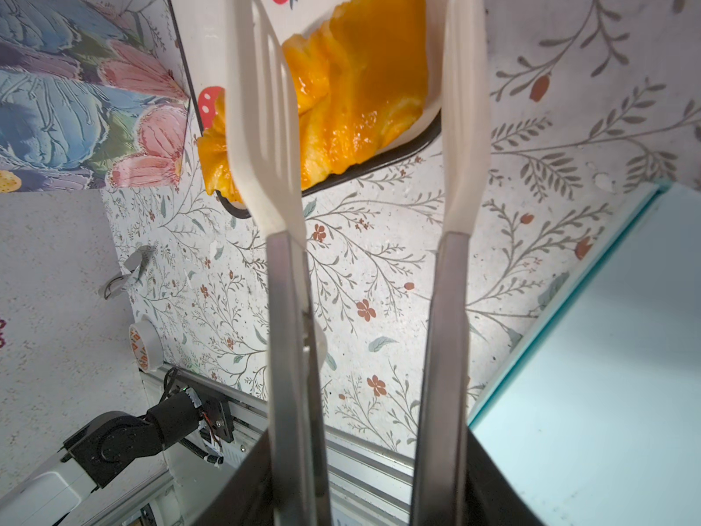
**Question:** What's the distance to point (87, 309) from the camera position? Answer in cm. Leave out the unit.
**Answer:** 66.0

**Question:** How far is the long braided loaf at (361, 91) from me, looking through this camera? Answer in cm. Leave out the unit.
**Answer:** 14.8

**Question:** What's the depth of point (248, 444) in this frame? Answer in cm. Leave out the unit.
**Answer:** 42.9

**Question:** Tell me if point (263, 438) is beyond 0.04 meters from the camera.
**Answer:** Yes

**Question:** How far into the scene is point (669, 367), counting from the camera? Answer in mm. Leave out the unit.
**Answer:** 100

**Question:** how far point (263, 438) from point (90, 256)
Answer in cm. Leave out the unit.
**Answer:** 79.0

